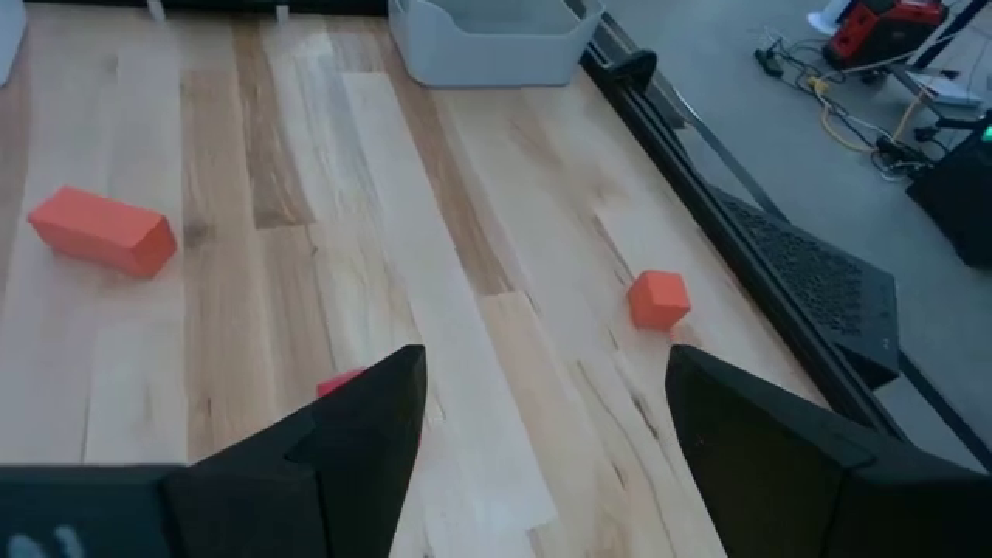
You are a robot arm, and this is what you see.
Operator: Seen by the camera, which item is not farther right, the orange bar or the orange cube located at (661, 298)?
Robot: the orange bar
Operator: Is nudging the orange cube located at (661, 298) to the left in the camera frame the way to close the gap between it and the gripper?
Robot: yes
Operator: Suppose the orange bar were carried across to the other side of the gripper. Would the gripper then be to the left of it, as the camera sees it?
Robot: yes
